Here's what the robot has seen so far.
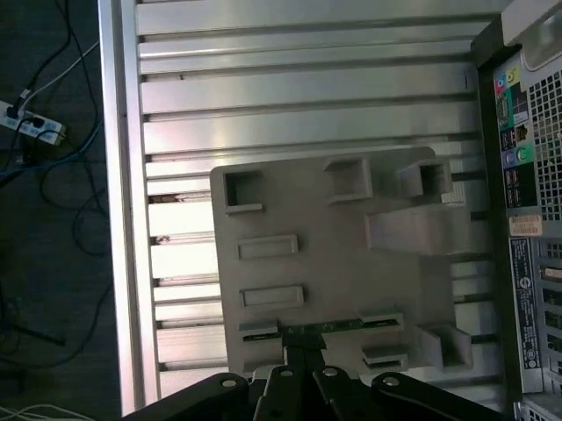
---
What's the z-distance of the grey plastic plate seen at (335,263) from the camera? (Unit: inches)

12.8 inches

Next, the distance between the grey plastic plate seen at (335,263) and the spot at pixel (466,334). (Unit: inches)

4.9 inches

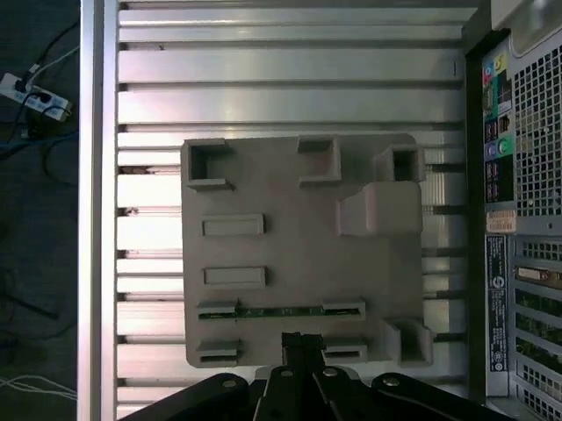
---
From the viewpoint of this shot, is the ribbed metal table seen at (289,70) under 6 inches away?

no

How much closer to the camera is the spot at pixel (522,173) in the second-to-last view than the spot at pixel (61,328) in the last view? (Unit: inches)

32.4 inches

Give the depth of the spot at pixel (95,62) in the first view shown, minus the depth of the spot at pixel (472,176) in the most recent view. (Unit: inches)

33.1 inches

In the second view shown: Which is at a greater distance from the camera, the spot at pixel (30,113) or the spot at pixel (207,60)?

the spot at pixel (30,113)

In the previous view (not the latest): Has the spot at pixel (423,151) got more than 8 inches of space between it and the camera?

yes

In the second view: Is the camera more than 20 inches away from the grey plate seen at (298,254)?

no

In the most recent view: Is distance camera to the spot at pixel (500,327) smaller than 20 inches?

yes

